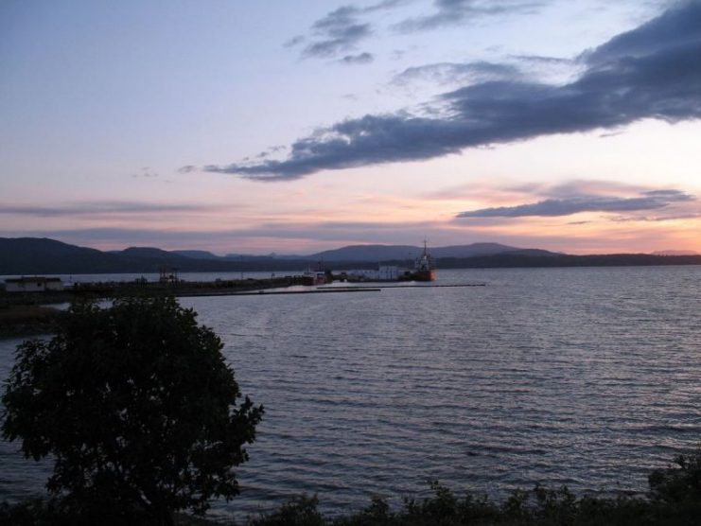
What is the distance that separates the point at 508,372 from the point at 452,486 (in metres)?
16.9

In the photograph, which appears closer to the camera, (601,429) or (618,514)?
(618,514)

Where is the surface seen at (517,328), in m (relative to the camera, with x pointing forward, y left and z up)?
(54.06, -14.56, -5.72)

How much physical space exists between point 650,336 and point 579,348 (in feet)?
33.4

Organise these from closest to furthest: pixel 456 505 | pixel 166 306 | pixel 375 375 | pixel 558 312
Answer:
pixel 166 306
pixel 456 505
pixel 375 375
pixel 558 312

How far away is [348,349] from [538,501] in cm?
2828

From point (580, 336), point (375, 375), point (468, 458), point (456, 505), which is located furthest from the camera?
point (580, 336)

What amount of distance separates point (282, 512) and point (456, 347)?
3137 cm

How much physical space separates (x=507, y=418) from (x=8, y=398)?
1754cm

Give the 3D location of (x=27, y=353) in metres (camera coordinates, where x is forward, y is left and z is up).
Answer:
(10.03, 5.21, -1.46)

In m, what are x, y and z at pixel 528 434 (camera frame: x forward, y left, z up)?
(20.69, -5.92, -5.71)

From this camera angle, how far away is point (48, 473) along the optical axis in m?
17.3

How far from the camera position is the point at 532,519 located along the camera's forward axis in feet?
37.1

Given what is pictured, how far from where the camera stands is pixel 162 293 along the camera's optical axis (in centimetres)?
1094

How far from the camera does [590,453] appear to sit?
61.1 feet

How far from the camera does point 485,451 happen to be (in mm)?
18797

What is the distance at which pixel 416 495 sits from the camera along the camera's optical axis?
15.5 m

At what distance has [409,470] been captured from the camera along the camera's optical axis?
17250 mm

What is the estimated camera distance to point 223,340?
4816 cm

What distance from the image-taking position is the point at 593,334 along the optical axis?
4944 centimetres

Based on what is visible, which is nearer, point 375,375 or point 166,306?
point 166,306

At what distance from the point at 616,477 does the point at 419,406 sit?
9.16 meters

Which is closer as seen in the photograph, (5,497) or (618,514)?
(618,514)
